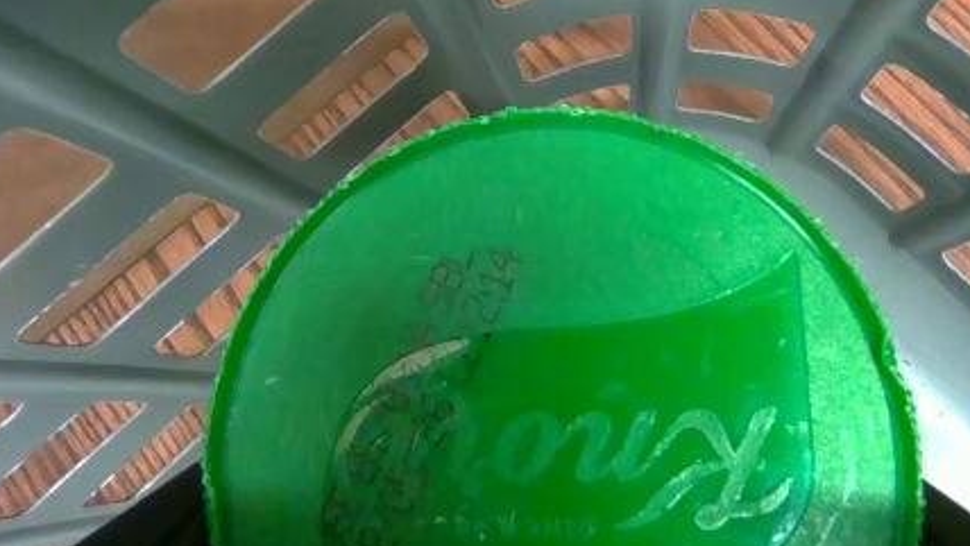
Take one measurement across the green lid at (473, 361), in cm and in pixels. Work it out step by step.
Physical span ≈ 6.0 cm
Opposite edges: (225, 361), (896, 361)
Span in pixels = 896 − 225 = 671 px
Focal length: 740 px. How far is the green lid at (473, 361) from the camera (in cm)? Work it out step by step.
Distance from the camera = focal length × physical span / span in pixels = 740 × 6.0 / 671 = 6.6 cm
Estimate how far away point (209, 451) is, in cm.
6.5
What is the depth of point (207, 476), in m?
0.064
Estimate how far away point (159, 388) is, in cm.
10.8
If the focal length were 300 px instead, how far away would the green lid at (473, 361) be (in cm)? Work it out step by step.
Distance from the camera = focal length × physical span / span in pixels = 300 × 6.0 / 671 = 2.7 cm
